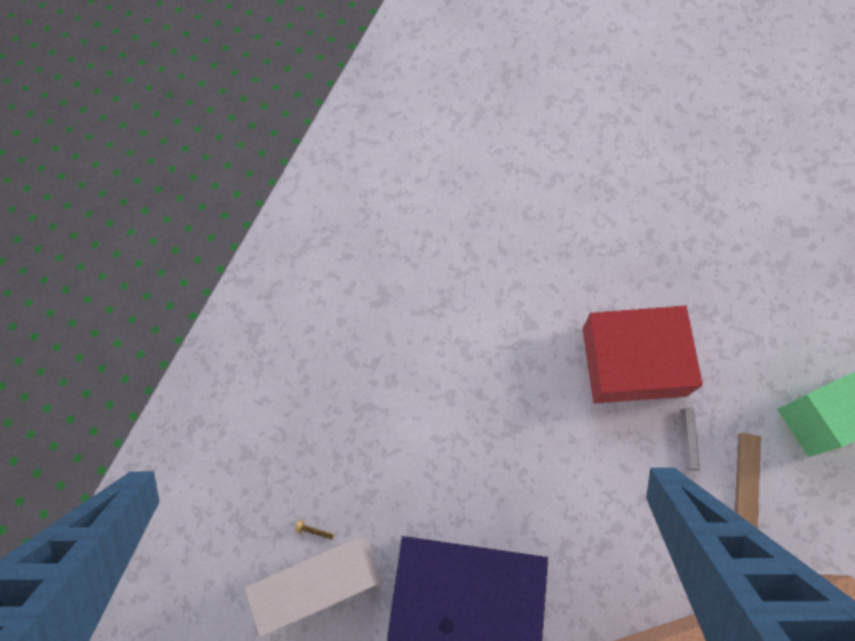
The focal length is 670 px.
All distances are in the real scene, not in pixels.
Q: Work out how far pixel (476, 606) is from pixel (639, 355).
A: 165 millimeters
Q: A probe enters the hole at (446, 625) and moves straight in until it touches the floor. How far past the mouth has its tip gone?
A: 5 millimeters
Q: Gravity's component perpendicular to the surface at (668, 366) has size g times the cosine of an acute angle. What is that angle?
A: 0°
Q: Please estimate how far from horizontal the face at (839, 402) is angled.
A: 0°
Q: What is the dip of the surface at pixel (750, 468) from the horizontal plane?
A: 0°
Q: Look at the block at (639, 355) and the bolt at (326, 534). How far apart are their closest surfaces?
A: 171 millimeters
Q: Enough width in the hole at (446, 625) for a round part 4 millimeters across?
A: yes
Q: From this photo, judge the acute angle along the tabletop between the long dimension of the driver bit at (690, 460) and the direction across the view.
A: 88°
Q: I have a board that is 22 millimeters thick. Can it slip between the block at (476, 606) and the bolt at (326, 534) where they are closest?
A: yes
